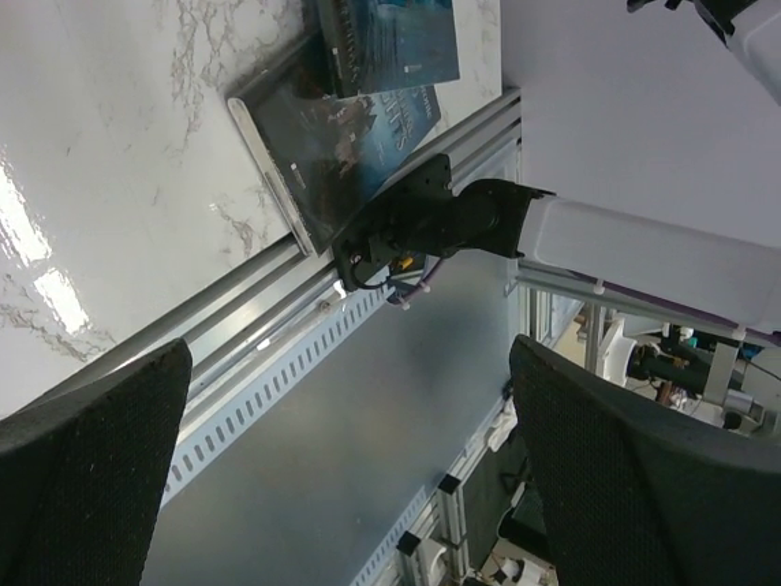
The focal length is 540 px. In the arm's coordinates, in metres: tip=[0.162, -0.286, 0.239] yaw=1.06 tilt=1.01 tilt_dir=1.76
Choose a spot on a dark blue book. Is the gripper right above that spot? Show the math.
Dark blue book: at (324, 148)
Going straight down, the gripper lands at: (22, 228)
Gap right in the picture ≈ 0.218 m
Gap up in the picture ≈ 0.030 m
Picture right, in the arm's axes = (cos(yaw), sin(yaw)) = (cos(1.06), sin(1.06)) = (0.489, 0.872)
Picture up, in the arm's axes = (-sin(yaw), cos(yaw)) = (-0.872, 0.489)
Move = gap right · picture right + gap up · picture up = 0.218 · (0.489, 0.872) + 0.030 · (-0.872, 0.489) = (0.080, 0.205) m
Goal = tip + move = (0.162, -0.286) + (0.080, 0.205) = (0.242, -0.081) m
Distance to move = √(0.080² + 0.205²) = 0.220 m
Lined up (within 0.02 m)? 0.220 ≥ 0.02, so no
